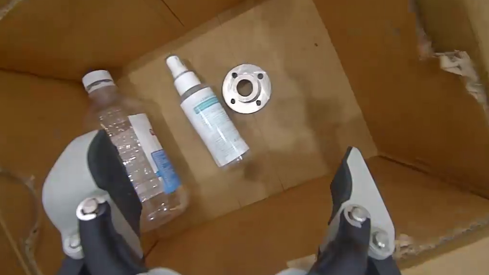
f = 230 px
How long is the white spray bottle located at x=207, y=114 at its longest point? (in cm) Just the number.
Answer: 14.0
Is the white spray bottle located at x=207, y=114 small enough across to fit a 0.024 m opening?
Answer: no
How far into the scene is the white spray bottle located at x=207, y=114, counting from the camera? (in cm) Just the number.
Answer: 24.2
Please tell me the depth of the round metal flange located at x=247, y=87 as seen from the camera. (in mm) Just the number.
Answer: 268
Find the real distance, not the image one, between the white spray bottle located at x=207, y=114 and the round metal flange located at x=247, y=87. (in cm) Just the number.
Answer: 6.1
